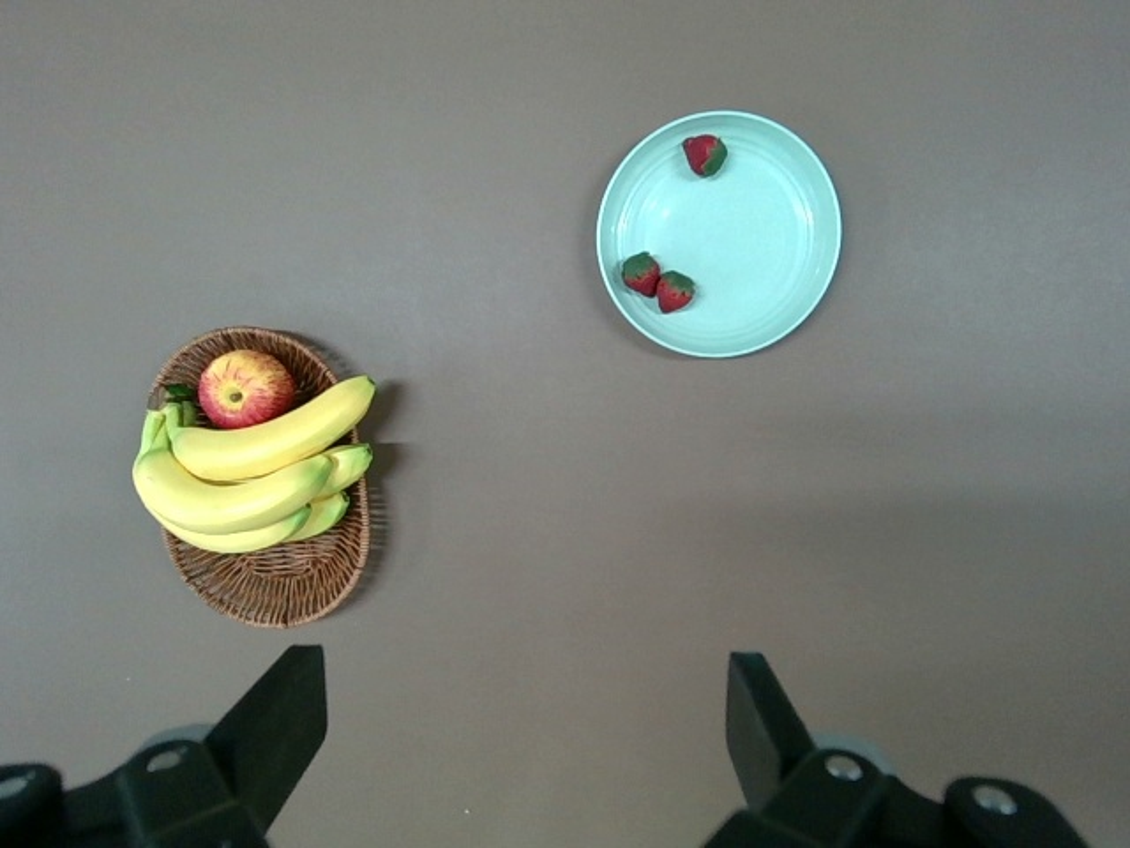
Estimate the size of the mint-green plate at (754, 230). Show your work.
Real size ≈ 19.8 cm
Edge pixels: (597, 234), (841, 234)
Size in the image = 841 − 597 = 244 px
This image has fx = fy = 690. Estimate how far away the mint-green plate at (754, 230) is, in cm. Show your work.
Distance from the camera = focal length × real size ÷ size in the image = 690 × 19.8 ÷ 244 = 56.0 cm
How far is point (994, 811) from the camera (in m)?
0.093
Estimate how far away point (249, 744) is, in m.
0.115
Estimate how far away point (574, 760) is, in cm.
65.8
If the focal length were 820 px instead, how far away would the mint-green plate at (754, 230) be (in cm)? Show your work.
Distance from the camera = focal length × real size ÷ size in the image = 820 × 19.8 ÷ 244 = 66.5 cm
